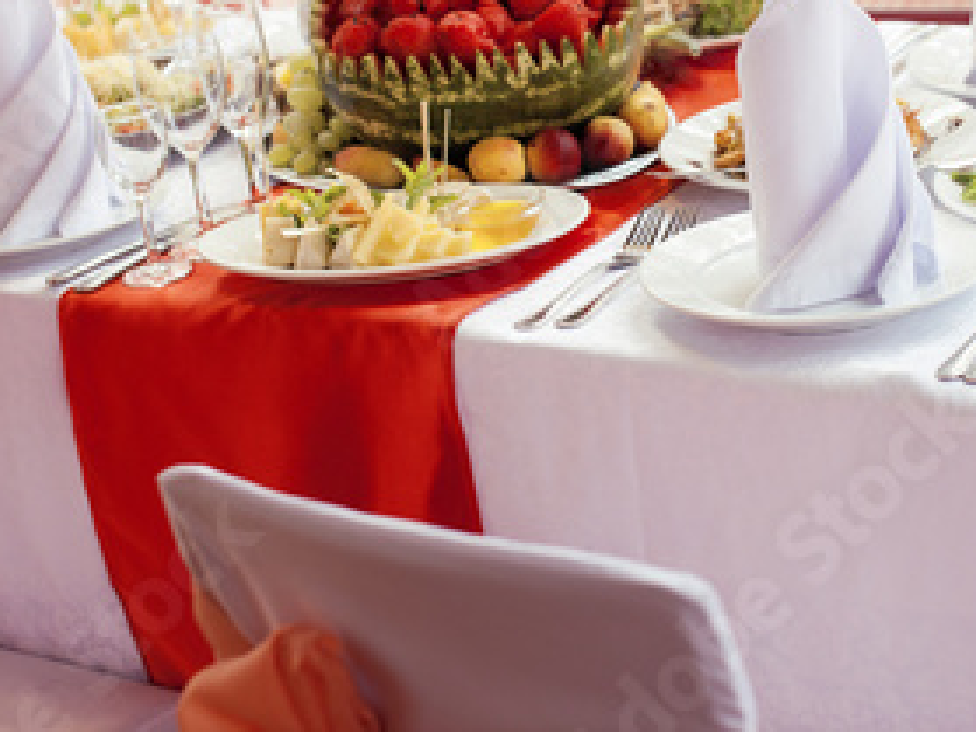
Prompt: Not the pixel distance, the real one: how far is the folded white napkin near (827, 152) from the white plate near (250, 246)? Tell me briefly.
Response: Roughly 0.51 meters.

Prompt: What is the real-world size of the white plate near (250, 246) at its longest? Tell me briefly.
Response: 0.31 meters or so.

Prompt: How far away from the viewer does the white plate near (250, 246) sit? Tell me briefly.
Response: Depth: 2.39 meters.

